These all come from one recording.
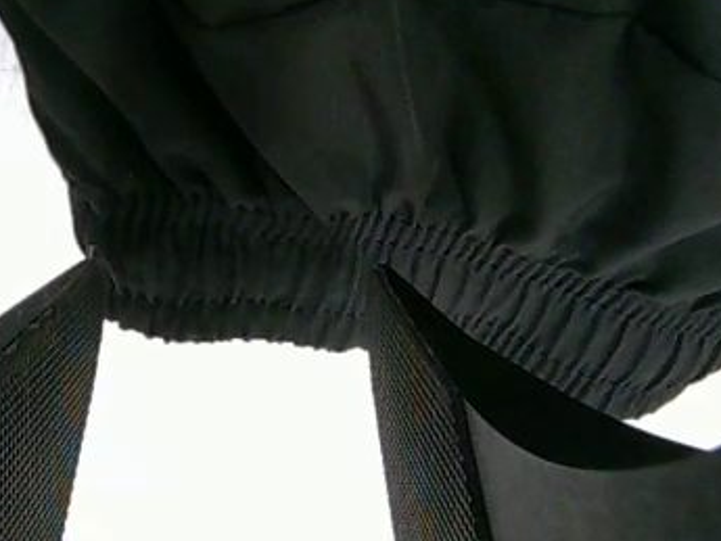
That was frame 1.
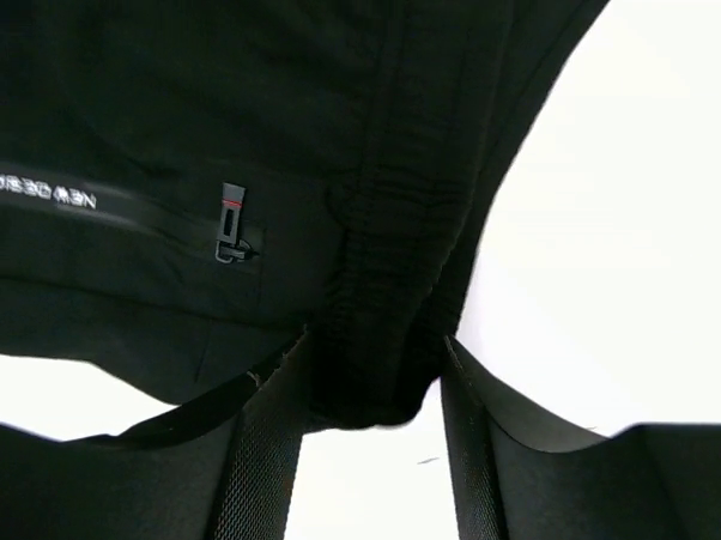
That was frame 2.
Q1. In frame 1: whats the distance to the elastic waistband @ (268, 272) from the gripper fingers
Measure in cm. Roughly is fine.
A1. about 2cm

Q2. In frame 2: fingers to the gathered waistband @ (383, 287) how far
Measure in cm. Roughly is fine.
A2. about 2cm

